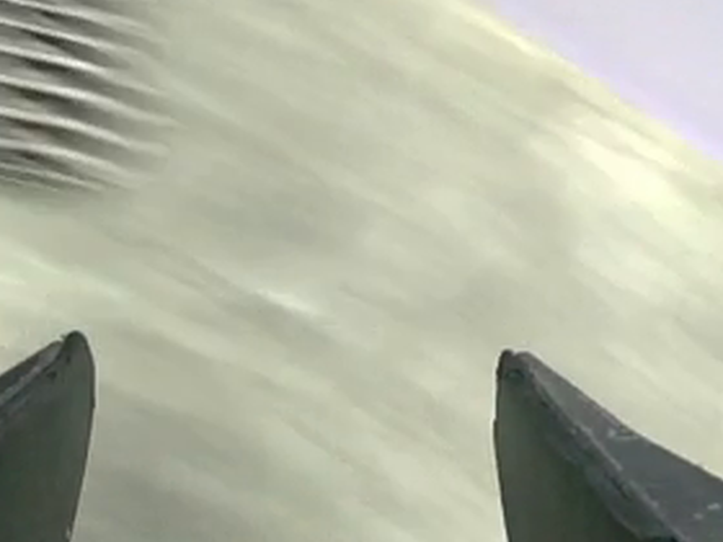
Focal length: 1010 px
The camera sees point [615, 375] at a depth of 0.45 meters.
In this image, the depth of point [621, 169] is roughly 0.46 meters.
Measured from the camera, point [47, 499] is 0.13 meters away.
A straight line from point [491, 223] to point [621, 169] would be 0.07 meters long.
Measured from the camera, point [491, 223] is 0.43 meters away.
